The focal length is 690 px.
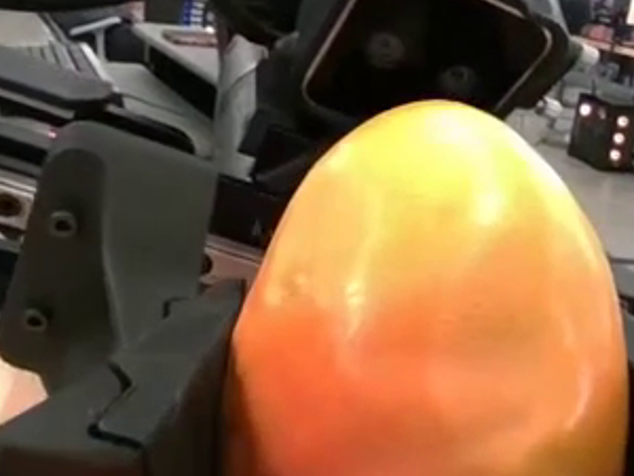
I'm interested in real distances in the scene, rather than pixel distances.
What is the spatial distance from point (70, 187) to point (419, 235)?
2.80 inches

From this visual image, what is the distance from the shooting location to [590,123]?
4698 millimetres

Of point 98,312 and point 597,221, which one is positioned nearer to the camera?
point 98,312

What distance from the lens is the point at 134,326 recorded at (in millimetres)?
115

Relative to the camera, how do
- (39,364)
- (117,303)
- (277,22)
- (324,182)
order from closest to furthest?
1. (324,182)
2. (117,303)
3. (39,364)
4. (277,22)

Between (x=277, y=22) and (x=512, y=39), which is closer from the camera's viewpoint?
(x=512, y=39)

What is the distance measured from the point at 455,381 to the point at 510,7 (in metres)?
0.09

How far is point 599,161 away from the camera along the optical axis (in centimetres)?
467.8

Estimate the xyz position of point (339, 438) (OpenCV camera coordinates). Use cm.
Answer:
(0.2, 2.0, 7.1)

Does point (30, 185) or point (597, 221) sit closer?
point (30, 185)

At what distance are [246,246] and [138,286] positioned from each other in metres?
0.04

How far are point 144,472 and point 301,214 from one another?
0.116ft

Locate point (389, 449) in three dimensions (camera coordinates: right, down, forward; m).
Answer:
(0.007, 0.021, 0.069)

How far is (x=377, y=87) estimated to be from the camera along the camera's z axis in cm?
14.7

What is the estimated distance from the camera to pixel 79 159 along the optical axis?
0.388 feet

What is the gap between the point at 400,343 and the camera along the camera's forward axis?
0.07 metres

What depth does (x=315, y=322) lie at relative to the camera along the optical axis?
7.5 centimetres

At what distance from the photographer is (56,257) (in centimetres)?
12.5

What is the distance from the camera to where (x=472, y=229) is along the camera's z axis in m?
0.07

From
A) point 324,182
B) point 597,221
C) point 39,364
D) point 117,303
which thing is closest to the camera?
point 324,182

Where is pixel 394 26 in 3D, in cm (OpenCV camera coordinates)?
(1.5, -4.2, 13.5)

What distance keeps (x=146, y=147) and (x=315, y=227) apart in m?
0.05

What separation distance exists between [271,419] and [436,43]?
9.2cm
